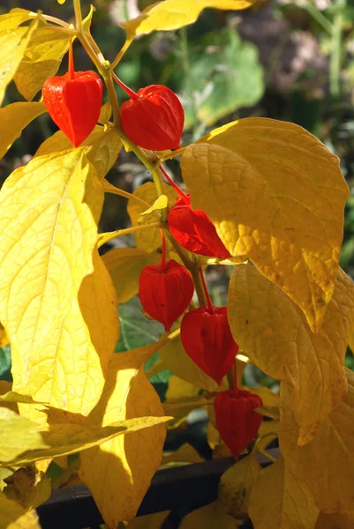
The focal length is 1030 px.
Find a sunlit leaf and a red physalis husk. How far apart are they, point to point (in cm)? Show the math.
Sunlit leaf: at (274, 203), depth: about 71.1 cm
Red physalis husk: at (74, 101), depth: about 74.2 cm
Gap in the image plane: about 15.9 cm
Depth gap = 74.2 - 71.1 = 3.1 cm
Distance = sqrt(gap in the image plane^2 + depth gap^2) = sqrt(15.9^2 + 3.1^2) = 16.2 cm
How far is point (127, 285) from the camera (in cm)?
96.3
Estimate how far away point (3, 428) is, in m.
0.691
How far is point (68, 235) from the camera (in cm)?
73.8
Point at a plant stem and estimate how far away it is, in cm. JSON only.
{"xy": [124, 232], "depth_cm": 81.5}
